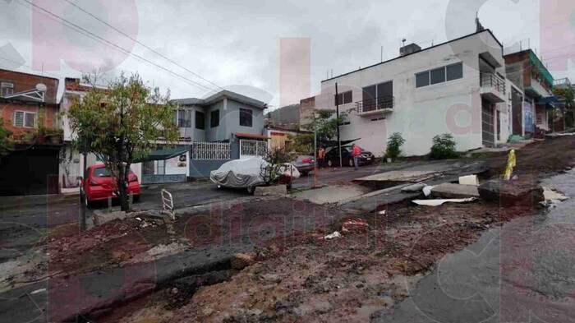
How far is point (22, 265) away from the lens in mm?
4047

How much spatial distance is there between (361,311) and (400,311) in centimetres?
32

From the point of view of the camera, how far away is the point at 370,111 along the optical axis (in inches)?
882

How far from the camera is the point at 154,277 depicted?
3.38 m

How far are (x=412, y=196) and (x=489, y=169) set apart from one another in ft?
17.6

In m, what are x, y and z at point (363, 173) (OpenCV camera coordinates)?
(3.70, 0.60, 13.66)

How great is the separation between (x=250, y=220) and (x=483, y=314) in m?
4.38

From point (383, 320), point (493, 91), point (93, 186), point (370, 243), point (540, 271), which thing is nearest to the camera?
point (383, 320)

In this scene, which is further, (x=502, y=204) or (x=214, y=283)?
(x=502, y=204)

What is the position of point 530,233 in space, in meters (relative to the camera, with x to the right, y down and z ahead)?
(3.51, 1.05, 4.06)

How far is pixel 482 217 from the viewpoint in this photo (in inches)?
201

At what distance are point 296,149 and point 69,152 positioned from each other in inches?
483

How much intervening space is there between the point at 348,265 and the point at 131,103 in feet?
16.7

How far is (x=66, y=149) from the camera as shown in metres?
14.2

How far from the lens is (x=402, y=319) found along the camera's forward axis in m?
2.30

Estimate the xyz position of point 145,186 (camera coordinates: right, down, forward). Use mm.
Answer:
(-7401, 1287, 14664)

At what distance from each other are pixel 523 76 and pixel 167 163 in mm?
30199

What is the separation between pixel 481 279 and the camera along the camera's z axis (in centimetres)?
289

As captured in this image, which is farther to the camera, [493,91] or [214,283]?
[493,91]

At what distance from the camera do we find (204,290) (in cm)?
309

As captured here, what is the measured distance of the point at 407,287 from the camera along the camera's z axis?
280 centimetres

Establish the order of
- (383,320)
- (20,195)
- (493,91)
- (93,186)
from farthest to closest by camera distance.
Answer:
(493,91)
(20,195)
(93,186)
(383,320)

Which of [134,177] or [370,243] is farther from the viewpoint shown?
[134,177]
